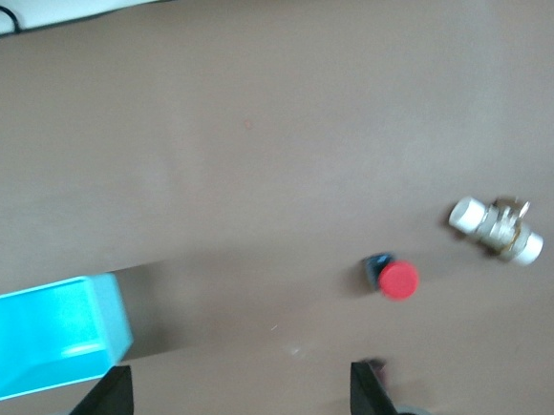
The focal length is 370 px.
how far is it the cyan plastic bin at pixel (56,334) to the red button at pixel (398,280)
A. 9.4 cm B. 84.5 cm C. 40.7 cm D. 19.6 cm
C.
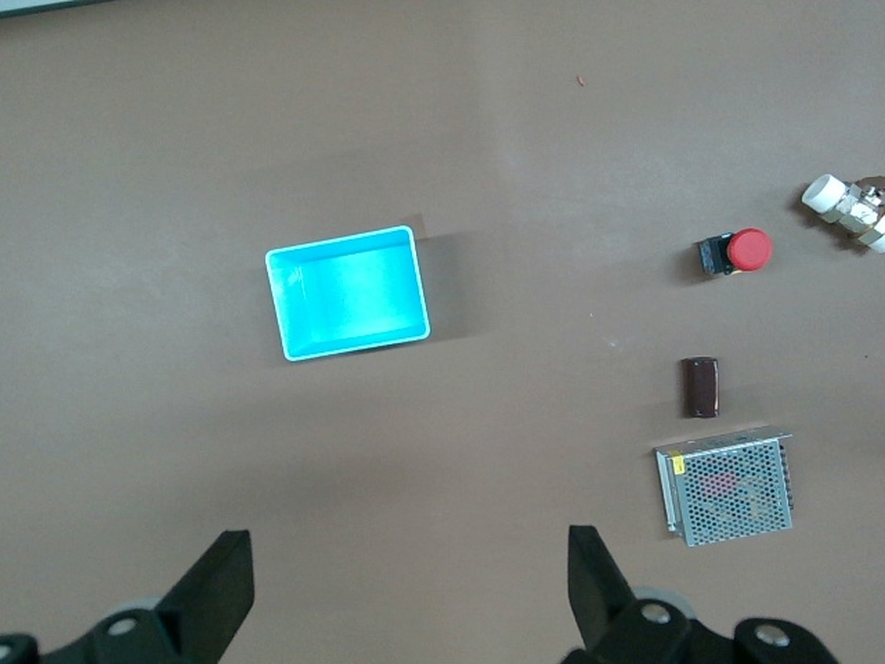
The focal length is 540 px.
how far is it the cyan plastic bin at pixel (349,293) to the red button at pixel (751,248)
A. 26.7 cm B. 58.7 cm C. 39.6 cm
C.
